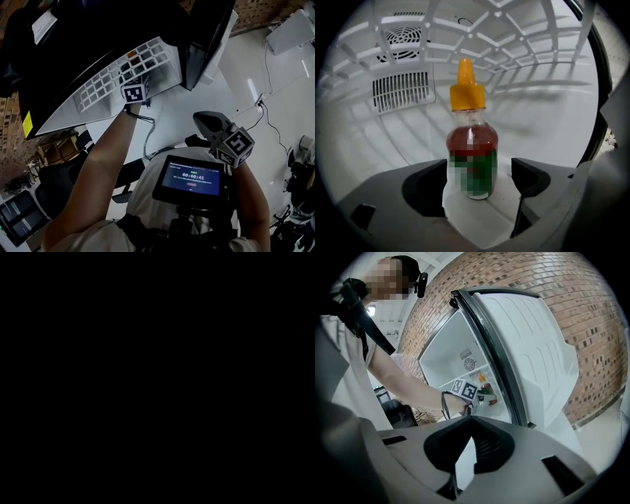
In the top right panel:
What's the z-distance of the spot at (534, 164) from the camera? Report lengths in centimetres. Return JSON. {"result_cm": 7.3}
